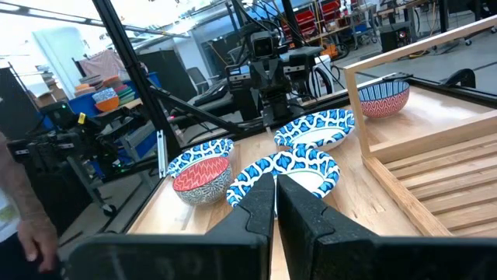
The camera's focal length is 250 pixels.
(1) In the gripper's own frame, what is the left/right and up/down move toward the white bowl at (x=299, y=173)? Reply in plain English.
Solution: To line the gripper up with the white bowl at (x=299, y=173) in its own frame, it should move 0.07 m to the right and 0.16 m down.
